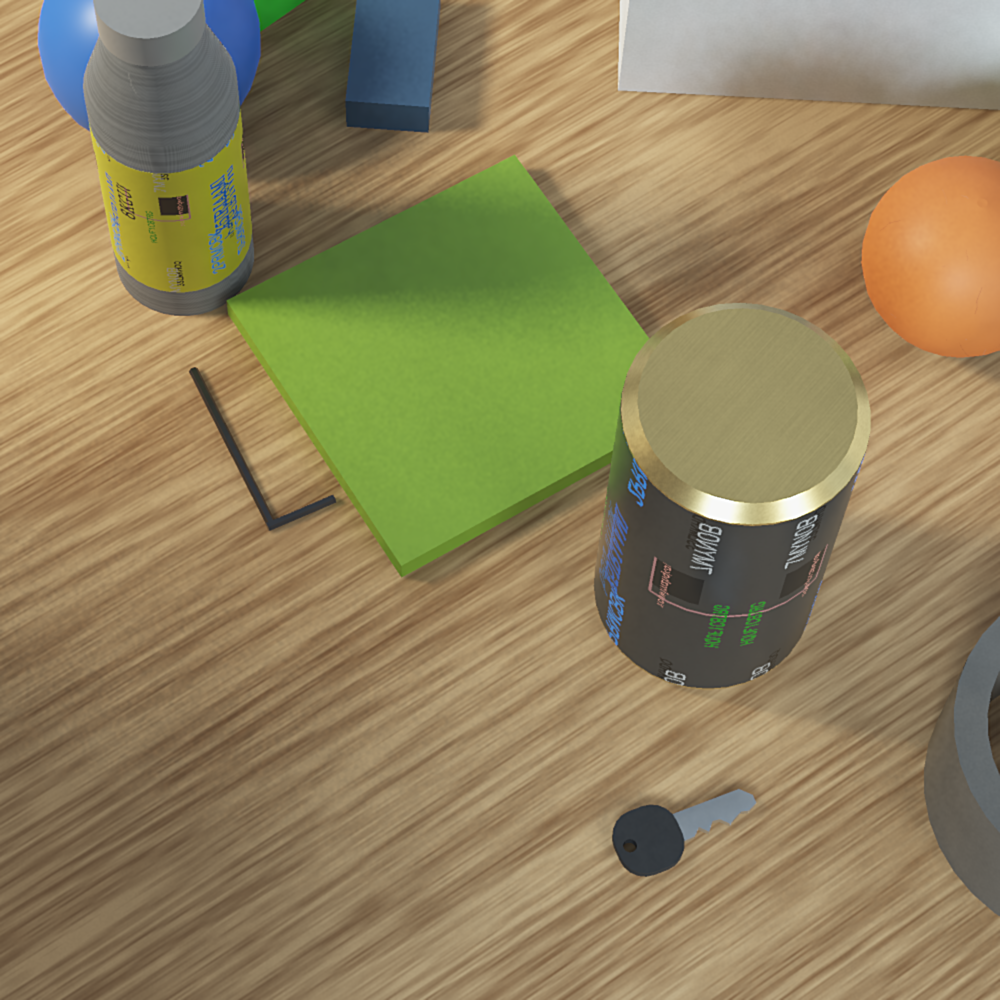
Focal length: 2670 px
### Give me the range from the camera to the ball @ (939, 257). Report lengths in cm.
79.9 centimeters.

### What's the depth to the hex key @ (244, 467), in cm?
81.9 centimeters.

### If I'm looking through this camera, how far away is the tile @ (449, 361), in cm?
83.1 centimeters.

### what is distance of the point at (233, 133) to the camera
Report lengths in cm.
77.8 centimeters.

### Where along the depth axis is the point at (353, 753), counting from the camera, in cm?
78.2 centimeters.

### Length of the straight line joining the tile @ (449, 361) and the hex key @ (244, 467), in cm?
7.2 centimeters.

